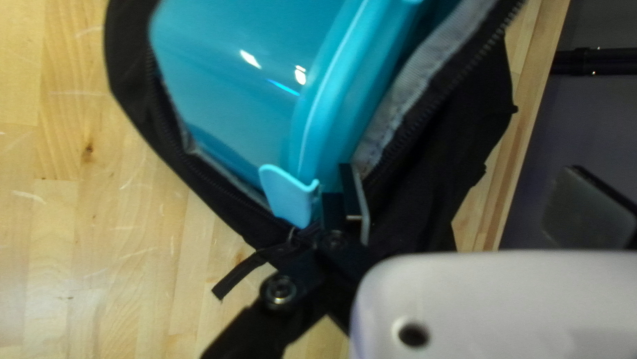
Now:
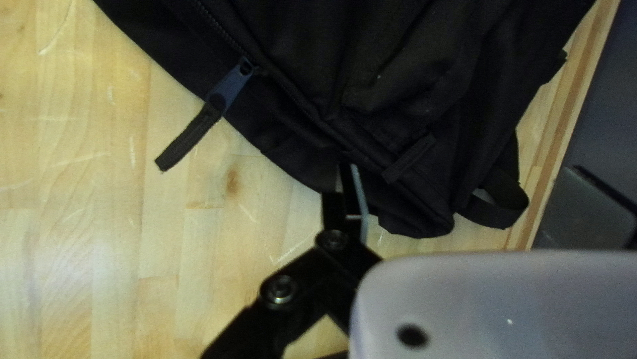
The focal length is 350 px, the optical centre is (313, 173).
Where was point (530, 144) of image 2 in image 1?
[473, 217]
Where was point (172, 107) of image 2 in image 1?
[201, 215]
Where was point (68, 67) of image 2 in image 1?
[137, 195]
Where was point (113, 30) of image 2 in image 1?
[167, 169]
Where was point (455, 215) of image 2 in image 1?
hidden
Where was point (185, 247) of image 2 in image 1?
[203, 310]
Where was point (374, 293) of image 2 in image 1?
on the gripper
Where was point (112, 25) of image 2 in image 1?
[167, 166]
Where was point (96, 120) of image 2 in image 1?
[151, 227]
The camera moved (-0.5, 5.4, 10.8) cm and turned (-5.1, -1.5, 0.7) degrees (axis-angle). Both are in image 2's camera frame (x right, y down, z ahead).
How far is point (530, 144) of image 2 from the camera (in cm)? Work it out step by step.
Match in image 1: (473, 217)
Lens distortion: small
Without the rotation = (473, 217) rotated by (5.1, 1.5, -0.7) degrees = (483, 184)
Disparity in x = 483 - 530 = -47 px
Pixels from centre = 483 - 313 = 170 px
Depth = (focal length * move right - pixels from centre * move ahead) / disparity = (350 * (-0.5) - 170 * 10.8) / (-47) = (-175 - 1836) / (-47) = -2011 / (-47) = 42.8 cm
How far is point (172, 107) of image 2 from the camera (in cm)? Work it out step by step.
Match in image 1: (201, 215)
Lens distortion: small
Without the rotation = (201, 215) rotated by (5.1, 1.5, -0.7) degrees = (212, 185)
Disparity in y = 185 - 107 = 78 px
Pixels from centre = 185 - 173 = 12 px
Depth = (focal length * move down - pixels from centre * move ahead) / disparity = (350 * 5.4 - 12 * 10.8) / 78 = (1890 - 129.6) / 78 = 1760.4 / 78 = 22.6 cm
